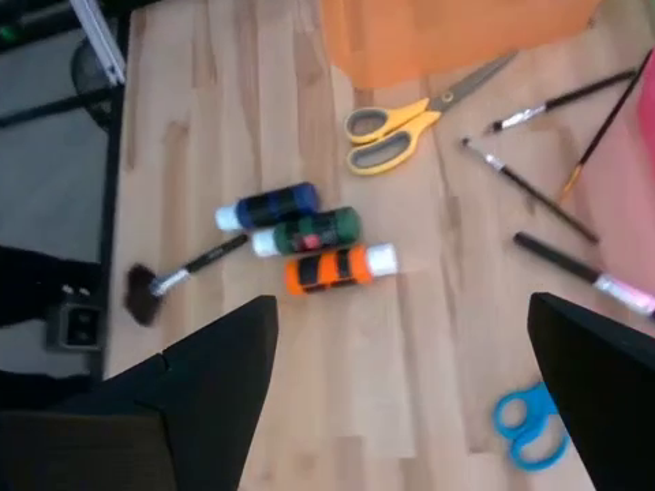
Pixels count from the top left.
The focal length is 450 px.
1. If the blue scissors at x=520, y=434 were moved halfway toward the cylindrical orange bottle at x=344, y=266, would it then be right of the cylindrical orange bottle at x=344, y=266 in the camera's view?
yes
2. If a robot asked for the rightmost of the blue scissors at x=520, y=434 and the cylindrical orange bottle at x=344, y=266 picked the blue scissors at x=520, y=434, did it make a mistake?
no
3. Compared with the cylindrical orange bottle at x=344, y=266, does the blue scissors at x=520, y=434 have more room between it and the photo's top edge?
yes
